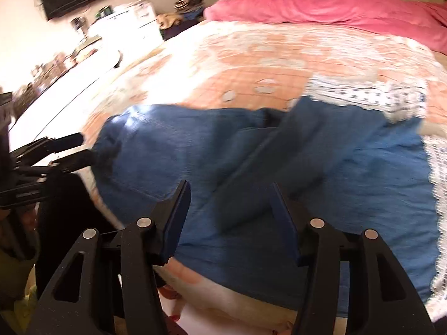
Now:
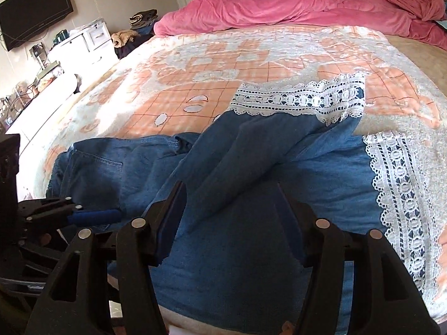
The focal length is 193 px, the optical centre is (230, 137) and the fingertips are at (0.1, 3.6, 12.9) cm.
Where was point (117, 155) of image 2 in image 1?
[185, 123]
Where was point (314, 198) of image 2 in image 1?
[388, 183]
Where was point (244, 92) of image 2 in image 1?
[318, 81]
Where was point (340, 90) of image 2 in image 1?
[405, 93]
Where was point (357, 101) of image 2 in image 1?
[420, 104]
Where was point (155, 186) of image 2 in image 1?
[239, 156]
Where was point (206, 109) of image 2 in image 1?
[279, 92]
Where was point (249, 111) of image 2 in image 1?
[324, 99]
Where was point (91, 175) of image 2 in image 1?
[152, 141]
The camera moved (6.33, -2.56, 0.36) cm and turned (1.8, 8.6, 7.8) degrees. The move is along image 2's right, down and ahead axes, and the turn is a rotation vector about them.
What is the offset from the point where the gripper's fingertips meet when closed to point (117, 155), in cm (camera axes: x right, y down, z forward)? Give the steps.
In image 1: (185, 123)
Lens distortion: too large to triangulate
Estimated depth ≈ 25.6 cm
Right of the camera ≈ -17.2 cm
Down from the camera ≈ 2.8 cm
From the fingertips = (right, down, depth) - fingertips = (-17.2, 2.8, 25.6) - (0.1, 3.6, 12.9) = (-17.3, -0.8, 12.7) cm
Between the fingers? no
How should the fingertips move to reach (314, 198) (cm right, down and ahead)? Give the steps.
In image 1: (388, 183)
Lens distortion: too large to triangulate
Estimated depth ≈ 15.8 cm
Right of the camera ≈ 7.7 cm
Down from the camera ≈ 5.6 cm
From the fingertips = (right, down, depth) - fingertips = (7.7, 5.6, 15.8) - (0.1, 3.6, 12.9) = (7.6, 2.0, 2.9) cm
Between the fingers? no
